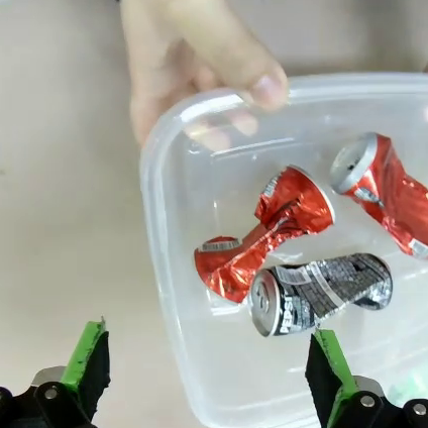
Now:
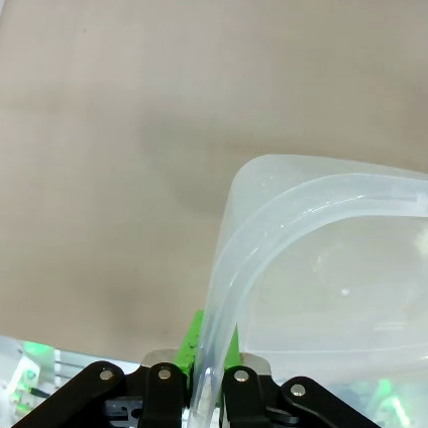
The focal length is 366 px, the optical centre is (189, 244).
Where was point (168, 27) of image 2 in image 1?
[101, 225]
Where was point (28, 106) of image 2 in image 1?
[25, 319]
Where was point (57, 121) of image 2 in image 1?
[53, 323]
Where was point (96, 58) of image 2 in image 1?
[57, 270]
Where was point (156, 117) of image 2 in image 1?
[126, 297]
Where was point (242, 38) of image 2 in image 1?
[167, 209]
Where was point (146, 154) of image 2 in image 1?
[131, 324]
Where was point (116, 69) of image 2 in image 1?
[78, 273]
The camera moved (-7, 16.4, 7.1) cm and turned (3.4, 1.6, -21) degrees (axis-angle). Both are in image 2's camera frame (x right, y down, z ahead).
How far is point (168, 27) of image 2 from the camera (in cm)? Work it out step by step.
Match in image 1: (101, 225)
Lens distortion: too large to triangulate
Depth ≈ 28.8 cm
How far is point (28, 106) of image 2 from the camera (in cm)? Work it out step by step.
Match in image 1: (25, 319)
Lens distortion: too large to triangulate
Depth ≈ 30.7 cm
